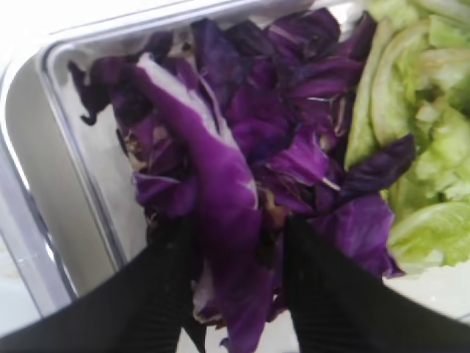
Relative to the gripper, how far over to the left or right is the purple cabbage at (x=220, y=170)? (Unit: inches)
left by 0.2

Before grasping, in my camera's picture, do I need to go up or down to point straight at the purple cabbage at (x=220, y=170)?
up

